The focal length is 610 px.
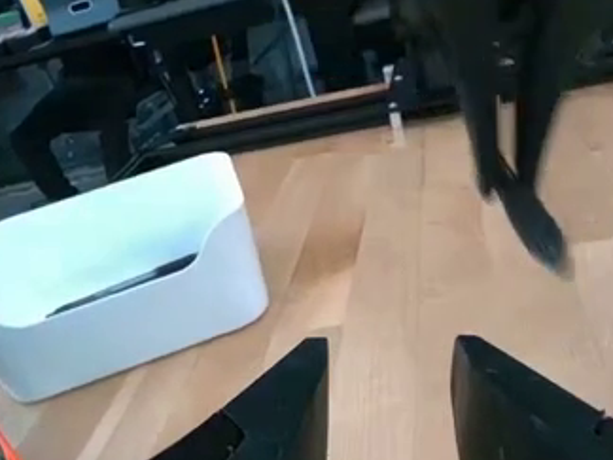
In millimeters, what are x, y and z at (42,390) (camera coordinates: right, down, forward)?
(-166, 102, 389)

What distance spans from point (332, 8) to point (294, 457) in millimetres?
1081

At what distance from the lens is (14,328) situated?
36.4 cm

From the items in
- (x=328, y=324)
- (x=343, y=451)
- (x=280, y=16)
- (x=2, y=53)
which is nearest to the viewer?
(x=343, y=451)

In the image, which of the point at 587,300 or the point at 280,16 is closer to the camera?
the point at 587,300

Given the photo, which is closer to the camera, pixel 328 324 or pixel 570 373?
pixel 570 373

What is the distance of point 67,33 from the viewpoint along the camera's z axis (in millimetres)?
1914

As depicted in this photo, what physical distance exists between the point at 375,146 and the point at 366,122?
74 mm

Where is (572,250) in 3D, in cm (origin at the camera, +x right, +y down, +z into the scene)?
(17.1, 1.3, 38.4)

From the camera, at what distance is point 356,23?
3.511ft

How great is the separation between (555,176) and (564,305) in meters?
0.173

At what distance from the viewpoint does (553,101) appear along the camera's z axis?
20.4 cm

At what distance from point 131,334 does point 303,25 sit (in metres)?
0.817

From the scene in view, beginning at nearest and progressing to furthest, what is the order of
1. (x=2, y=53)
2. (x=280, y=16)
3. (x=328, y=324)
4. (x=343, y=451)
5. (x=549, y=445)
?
(x=549, y=445) → (x=343, y=451) → (x=328, y=324) → (x=280, y=16) → (x=2, y=53)

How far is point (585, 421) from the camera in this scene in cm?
7.0

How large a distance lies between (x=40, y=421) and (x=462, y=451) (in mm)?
348

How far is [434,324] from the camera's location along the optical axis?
35.6 centimetres

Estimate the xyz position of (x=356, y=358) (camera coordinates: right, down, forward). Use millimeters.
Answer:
(29, 74, 348)

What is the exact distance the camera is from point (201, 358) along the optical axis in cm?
39.0

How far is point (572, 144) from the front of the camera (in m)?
0.522

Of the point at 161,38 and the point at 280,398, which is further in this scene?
the point at 161,38

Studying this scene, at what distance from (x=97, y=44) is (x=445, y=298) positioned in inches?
70.86

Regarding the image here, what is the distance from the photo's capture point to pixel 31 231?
47.7cm
